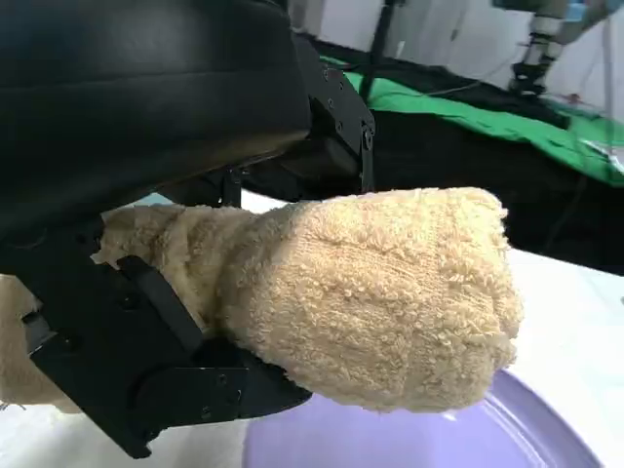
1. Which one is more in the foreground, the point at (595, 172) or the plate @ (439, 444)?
The plate @ (439, 444) is in front.
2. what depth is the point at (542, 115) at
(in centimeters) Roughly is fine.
Roughly 93cm.
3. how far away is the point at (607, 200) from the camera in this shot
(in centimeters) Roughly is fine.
Estimated at 69cm.
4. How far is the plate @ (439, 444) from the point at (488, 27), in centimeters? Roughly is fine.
They're about 154cm apart.
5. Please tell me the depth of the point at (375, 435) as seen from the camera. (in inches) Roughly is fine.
Approximately 9in.
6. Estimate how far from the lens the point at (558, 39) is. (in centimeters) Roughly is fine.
Maybe 103cm.
